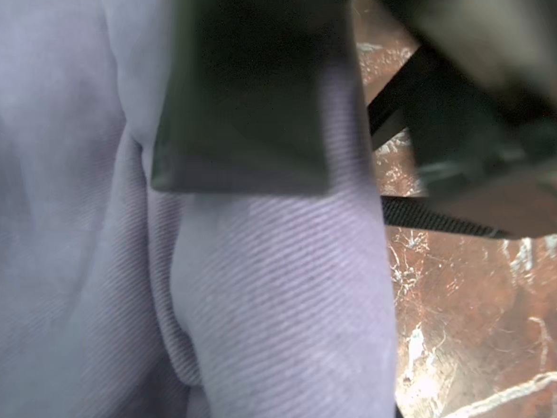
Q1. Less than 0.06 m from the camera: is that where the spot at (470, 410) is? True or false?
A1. false

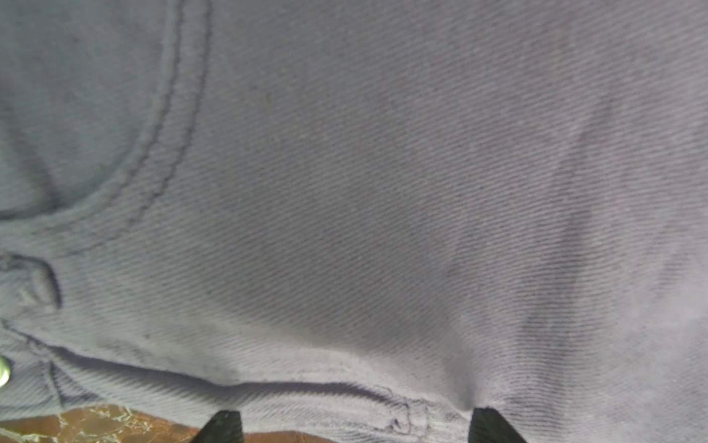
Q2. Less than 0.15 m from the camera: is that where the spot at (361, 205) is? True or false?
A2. true

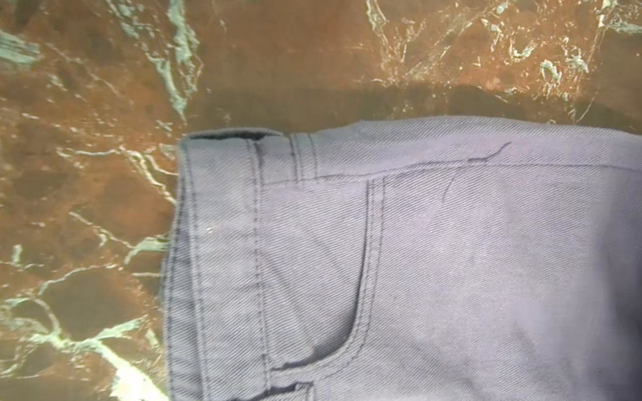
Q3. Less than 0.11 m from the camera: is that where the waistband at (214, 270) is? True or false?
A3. false

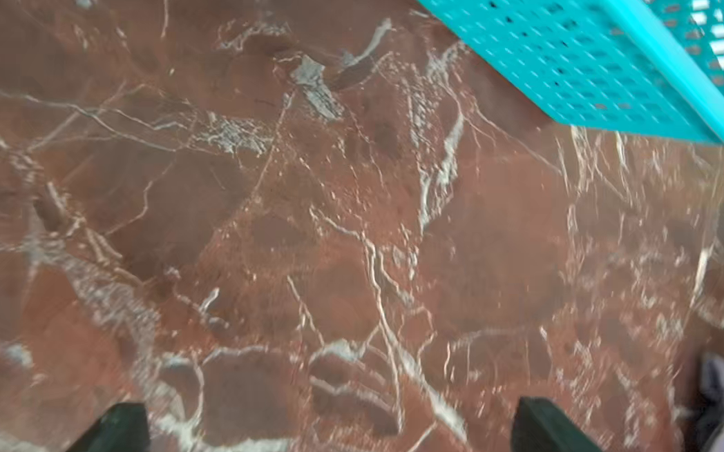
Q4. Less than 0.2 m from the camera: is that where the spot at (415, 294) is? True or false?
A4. false

